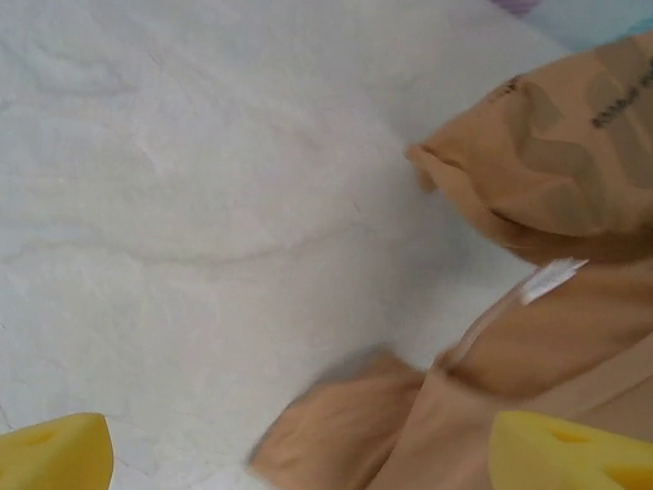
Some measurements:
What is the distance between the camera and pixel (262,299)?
Along the camera's viewing axis, pixel (262,299) is 36.4 cm out.
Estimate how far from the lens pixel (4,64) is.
Seen from the camera, pixel (4,64) lies at a depth of 31.6 cm.
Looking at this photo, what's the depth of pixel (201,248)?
Looking through the camera, pixel (201,248) is about 35.1 cm away.
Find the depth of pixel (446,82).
The depth at pixel (446,82) is 46.2 cm.
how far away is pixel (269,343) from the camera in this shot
Pixel (269,343) has a depth from the camera of 36.1 cm.
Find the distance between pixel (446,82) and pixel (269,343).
distance from pixel (446,82) to pixel (269,343) is roughly 28.4 cm
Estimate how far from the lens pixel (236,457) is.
The camera sees pixel (236,457) at a depth of 34.0 cm.
